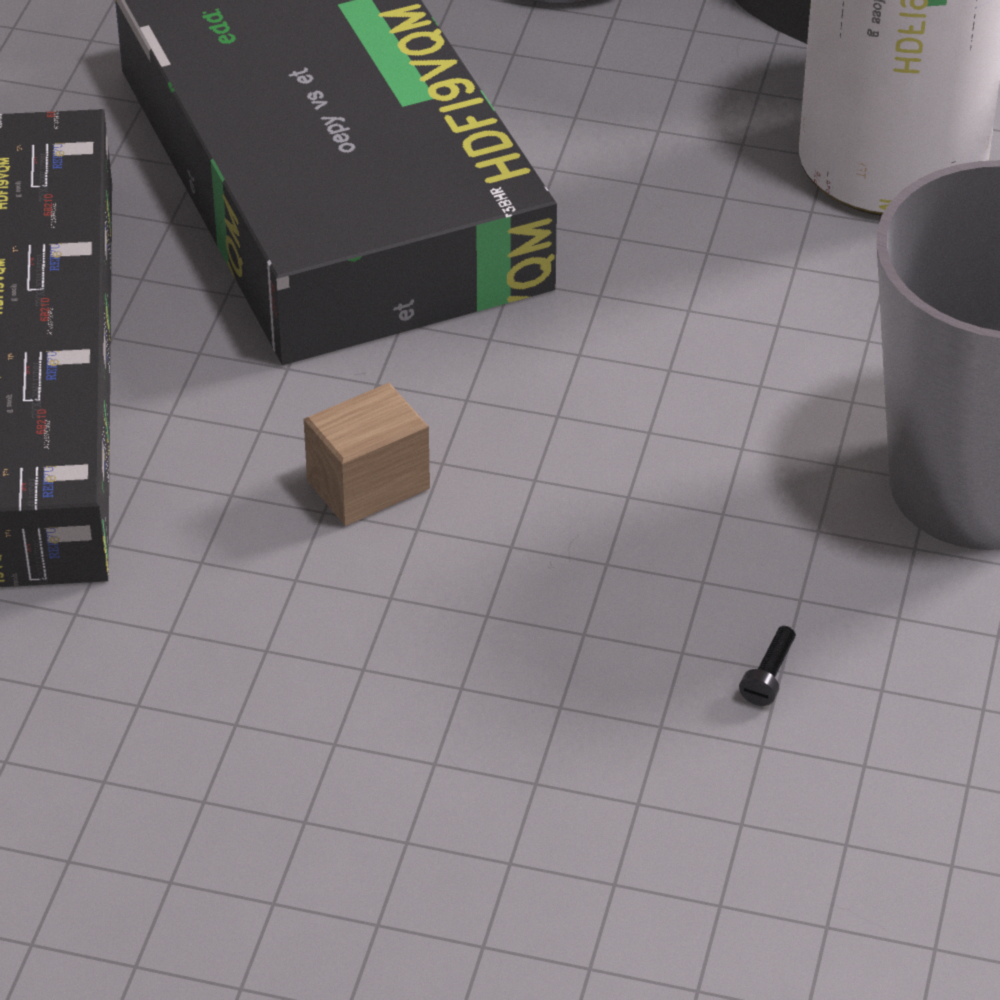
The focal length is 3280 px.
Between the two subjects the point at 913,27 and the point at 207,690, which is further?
the point at 913,27

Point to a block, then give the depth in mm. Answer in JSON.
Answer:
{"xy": [367, 453], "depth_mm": 1006}

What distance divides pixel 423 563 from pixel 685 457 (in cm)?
9.5

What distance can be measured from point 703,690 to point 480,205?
193mm

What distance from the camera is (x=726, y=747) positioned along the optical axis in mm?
959

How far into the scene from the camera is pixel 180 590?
100.3cm

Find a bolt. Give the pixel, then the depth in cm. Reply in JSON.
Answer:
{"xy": [763, 677], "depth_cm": 96.3}

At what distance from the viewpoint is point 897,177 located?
3.645ft

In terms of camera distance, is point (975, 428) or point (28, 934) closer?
point (28, 934)

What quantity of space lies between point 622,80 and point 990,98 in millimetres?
144

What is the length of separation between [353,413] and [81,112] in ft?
0.568

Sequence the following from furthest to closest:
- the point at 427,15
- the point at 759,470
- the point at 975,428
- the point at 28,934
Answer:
the point at 427,15, the point at 759,470, the point at 975,428, the point at 28,934

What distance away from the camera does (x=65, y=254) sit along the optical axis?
106.2 centimetres

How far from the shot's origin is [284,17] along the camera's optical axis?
3.753 feet

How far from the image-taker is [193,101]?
111.1 cm

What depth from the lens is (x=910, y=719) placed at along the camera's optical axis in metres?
0.966

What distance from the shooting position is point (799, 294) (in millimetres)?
1100

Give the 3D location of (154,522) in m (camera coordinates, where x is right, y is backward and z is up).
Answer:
(-0.108, -1.024, -0.007)

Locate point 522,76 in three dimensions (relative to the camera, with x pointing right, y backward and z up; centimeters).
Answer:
(0.8, -118.4, 15.3)
